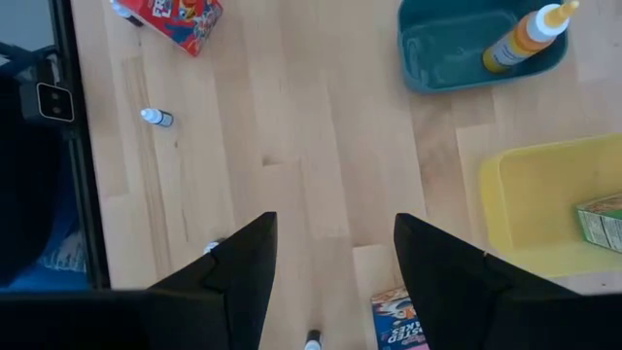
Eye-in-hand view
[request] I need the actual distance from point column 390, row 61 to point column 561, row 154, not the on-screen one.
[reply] 22.2 centimeters
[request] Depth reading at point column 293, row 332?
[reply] 39.5 centimeters
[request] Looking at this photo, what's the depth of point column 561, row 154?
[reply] 35.8 centimeters
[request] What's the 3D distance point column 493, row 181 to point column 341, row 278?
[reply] 20.3 centimeters
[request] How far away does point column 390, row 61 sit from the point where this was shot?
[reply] 38.0 centimeters
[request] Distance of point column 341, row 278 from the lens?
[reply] 38.8 centimeters
